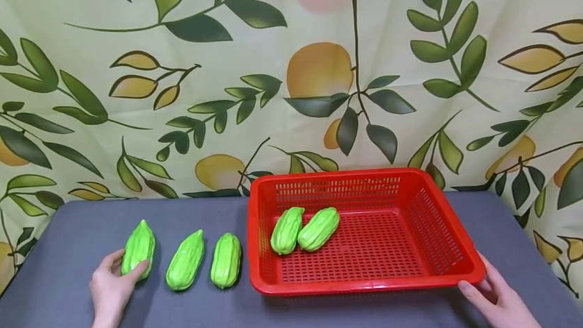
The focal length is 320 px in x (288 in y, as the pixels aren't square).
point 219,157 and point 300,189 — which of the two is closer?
point 219,157

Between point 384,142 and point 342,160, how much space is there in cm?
9.1

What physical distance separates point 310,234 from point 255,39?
14.73 inches

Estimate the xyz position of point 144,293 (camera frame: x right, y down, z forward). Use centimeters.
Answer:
(-26.6, 25.9, 54.9)

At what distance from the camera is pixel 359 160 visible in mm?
677

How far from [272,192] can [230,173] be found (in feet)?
0.35

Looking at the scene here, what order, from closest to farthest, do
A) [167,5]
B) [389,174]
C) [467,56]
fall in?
[167,5] → [467,56] → [389,174]

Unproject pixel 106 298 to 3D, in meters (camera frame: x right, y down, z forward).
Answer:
(-0.270, 0.217, 0.438)

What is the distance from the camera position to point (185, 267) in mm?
544

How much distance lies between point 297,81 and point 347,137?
0.554 feet

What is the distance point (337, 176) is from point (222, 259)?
30.4cm

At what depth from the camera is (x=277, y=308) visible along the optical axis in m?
0.53

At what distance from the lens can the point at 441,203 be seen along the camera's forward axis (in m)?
0.58

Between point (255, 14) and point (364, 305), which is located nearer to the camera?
point (255, 14)

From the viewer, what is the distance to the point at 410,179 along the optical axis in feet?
2.13

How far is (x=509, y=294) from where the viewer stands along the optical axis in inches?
17.10

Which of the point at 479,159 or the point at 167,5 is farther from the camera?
the point at 479,159

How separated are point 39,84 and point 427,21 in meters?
0.58

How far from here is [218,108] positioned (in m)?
0.55

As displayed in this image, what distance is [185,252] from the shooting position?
1.859 feet

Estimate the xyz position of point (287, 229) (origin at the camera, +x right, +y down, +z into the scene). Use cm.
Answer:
(-0.8, 13.9, 60.0)

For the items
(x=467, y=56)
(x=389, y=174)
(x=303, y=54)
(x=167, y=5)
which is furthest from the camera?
(x=389, y=174)

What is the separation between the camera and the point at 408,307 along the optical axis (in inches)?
20.96
